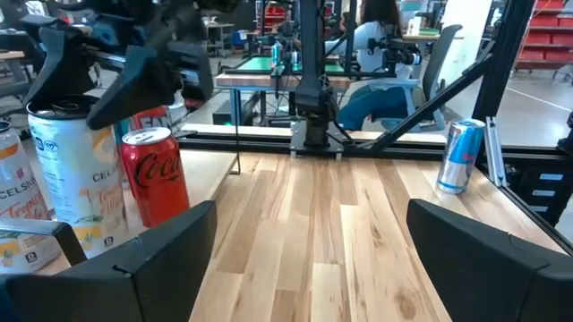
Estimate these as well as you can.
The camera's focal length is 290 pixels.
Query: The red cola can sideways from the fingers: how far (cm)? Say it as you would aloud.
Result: Left by sixteen centimetres.
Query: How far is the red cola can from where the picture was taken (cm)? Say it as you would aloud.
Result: Thirty-four centimetres.
